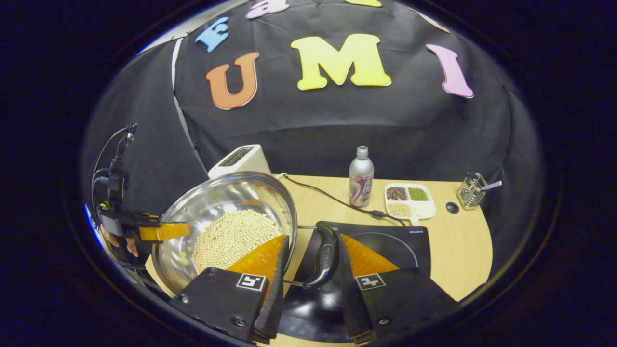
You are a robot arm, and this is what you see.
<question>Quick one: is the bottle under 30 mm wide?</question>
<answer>No.</answer>
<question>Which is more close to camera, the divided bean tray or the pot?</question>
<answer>The pot.</answer>
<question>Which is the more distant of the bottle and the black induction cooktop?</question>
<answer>The bottle.</answer>
